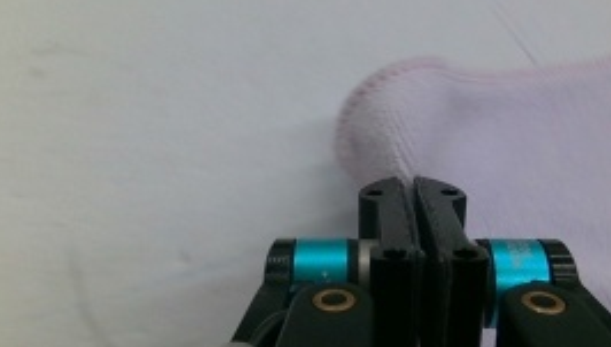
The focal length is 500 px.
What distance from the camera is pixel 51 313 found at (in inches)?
4.25

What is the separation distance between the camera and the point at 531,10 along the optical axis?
180 millimetres

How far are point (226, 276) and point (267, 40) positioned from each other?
8.0 cm

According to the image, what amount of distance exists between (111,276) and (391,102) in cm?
7.7

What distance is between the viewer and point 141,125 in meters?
0.14

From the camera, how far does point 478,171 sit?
12.8 cm

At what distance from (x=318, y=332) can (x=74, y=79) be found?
0.12 meters

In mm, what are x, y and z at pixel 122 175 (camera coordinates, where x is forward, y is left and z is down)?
(129, 45, 1)

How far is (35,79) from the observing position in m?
0.14

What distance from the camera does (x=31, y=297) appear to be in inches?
4.32

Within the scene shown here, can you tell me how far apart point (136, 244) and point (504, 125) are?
0.10 meters

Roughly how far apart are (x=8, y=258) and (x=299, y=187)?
6.6cm

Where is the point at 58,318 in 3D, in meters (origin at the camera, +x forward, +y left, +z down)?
(0.107, 0.051, 0.030)

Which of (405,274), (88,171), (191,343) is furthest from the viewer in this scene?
(88,171)

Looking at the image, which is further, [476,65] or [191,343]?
[476,65]

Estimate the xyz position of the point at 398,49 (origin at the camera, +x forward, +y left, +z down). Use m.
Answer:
(0.162, -0.031, -0.040)

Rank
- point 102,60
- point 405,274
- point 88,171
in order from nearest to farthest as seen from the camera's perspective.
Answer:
point 405,274
point 88,171
point 102,60

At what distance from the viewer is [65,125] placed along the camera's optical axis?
0.14 meters

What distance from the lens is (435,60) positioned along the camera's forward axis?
15.8cm

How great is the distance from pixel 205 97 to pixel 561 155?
0.10m

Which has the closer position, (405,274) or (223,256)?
(405,274)

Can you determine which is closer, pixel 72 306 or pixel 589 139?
pixel 72 306

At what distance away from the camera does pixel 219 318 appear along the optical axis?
10.9 cm
